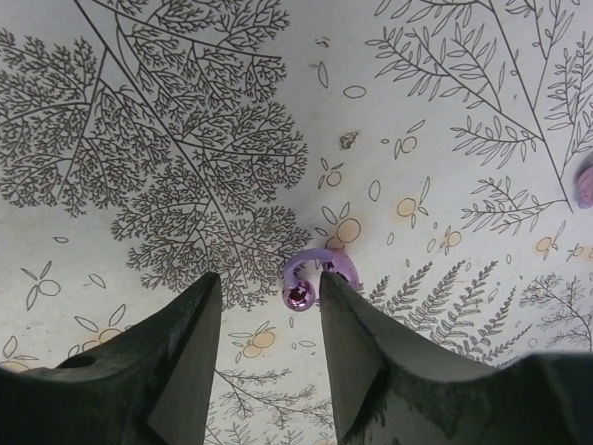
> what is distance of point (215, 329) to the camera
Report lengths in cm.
12.8 centimeters
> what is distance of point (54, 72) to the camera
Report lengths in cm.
10.3 centimeters
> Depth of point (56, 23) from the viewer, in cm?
9.8 centimeters
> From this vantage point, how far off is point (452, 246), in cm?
18.9 centimeters
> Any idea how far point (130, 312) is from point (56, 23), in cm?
9.5 centimeters
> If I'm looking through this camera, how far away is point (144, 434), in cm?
6.2 centimeters
